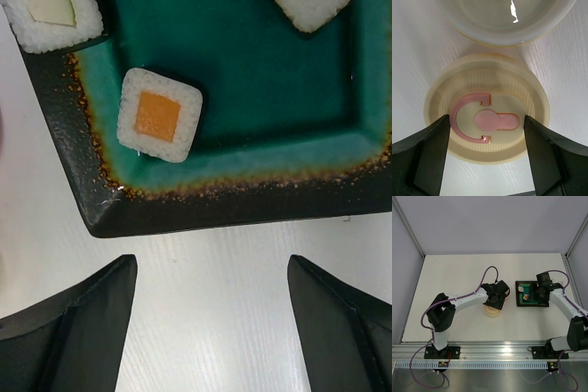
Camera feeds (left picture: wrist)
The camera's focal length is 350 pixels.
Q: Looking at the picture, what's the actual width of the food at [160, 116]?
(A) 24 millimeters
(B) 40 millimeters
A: B
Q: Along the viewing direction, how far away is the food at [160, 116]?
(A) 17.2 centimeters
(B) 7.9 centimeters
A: A
